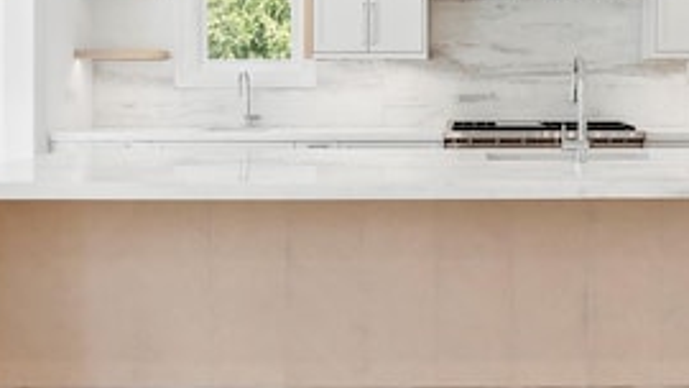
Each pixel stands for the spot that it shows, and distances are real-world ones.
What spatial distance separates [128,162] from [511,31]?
9.43 feet

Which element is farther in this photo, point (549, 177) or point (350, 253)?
point (350, 253)

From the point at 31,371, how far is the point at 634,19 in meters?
3.63

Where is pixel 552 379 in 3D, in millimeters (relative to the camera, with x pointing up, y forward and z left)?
(-579, 2899, -655)

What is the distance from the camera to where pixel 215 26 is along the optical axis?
18.6 feet

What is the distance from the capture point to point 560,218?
9.29ft

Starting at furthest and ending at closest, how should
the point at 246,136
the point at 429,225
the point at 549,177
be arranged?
the point at 246,136
the point at 429,225
the point at 549,177

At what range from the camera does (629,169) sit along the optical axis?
258cm

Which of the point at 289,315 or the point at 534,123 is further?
the point at 534,123

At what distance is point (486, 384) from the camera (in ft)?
9.62

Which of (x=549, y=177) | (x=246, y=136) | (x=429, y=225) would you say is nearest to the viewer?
(x=549, y=177)

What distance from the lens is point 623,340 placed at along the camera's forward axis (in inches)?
112

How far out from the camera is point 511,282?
2.88 metres

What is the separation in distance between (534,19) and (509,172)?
289 centimetres

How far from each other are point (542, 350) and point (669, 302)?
427mm

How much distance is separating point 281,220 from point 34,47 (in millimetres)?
2707

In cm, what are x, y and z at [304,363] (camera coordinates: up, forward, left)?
(-52, 302, 11)

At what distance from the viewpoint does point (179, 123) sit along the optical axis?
5705 millimetres

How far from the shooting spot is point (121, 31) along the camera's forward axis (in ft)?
18.7

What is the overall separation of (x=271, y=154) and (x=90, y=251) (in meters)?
0.63

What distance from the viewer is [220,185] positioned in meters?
2.49

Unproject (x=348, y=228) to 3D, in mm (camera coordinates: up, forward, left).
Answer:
(-104, 2940, -20)

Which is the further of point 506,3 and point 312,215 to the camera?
point 506,3
